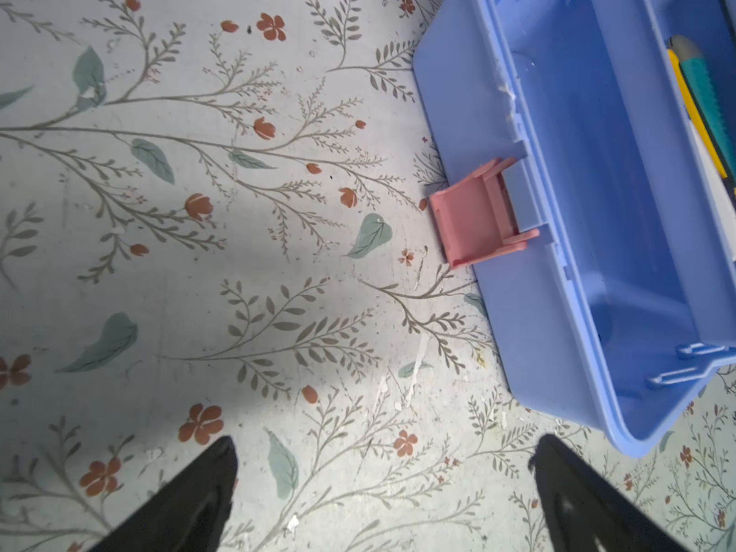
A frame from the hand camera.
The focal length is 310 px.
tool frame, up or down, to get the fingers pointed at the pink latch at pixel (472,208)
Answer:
The gripper should go up.
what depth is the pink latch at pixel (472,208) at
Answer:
18.8 centimeters from the camera.
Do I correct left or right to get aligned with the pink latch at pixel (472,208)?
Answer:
Pretty sure it's right.
